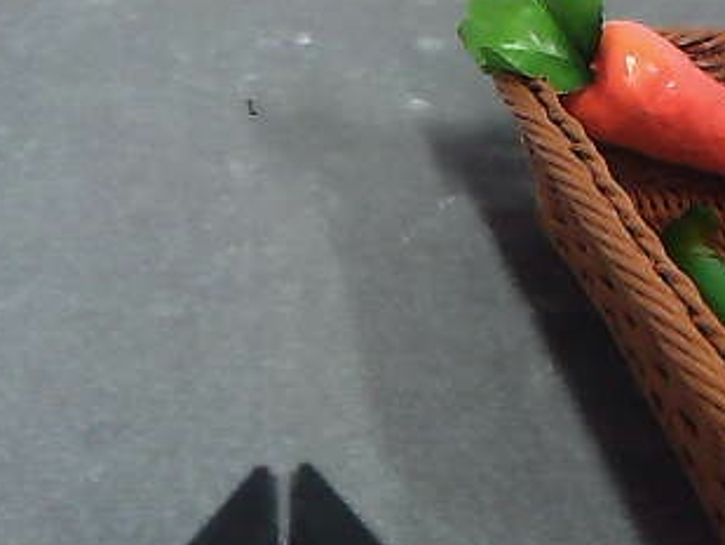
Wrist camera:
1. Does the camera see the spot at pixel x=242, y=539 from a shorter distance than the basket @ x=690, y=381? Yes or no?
Yes.
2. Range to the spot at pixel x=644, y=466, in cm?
Its depth is about 31.3cm.
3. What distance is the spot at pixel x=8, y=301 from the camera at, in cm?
Depth: 34.0cm.
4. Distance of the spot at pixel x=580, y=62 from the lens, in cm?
37.5cm or so.
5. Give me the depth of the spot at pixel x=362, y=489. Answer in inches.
11.5in, roughly.
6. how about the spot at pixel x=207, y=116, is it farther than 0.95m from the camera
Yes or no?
No.
